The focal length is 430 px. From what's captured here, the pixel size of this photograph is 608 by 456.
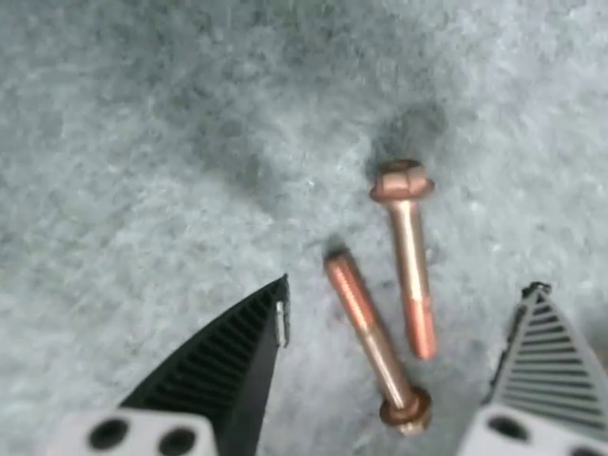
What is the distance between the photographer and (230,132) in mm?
134

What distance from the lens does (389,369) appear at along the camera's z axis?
0.156m

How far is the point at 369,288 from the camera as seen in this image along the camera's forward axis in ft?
0.514

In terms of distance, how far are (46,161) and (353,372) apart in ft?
0.418

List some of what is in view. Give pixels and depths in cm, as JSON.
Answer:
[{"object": "grey worktop", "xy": [143, 142], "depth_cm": 13.0}]

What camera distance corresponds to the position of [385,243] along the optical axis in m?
0.153

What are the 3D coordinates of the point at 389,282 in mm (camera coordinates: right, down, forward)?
(32, 20, 158)

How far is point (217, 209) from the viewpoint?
0.457ft

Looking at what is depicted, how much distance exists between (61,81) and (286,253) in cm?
8.5

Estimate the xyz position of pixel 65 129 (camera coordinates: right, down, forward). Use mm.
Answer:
(-70, -28, 126)

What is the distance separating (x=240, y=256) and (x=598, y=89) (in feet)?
0.457

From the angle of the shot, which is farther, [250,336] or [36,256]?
[36,256]

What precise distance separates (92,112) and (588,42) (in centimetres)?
16.4

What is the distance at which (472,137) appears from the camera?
0.149 metres

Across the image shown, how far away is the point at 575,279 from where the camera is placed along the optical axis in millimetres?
172

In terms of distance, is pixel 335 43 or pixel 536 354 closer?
pixel 536 354

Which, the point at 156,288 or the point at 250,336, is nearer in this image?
the point at 250,336

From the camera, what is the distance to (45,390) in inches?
5.72
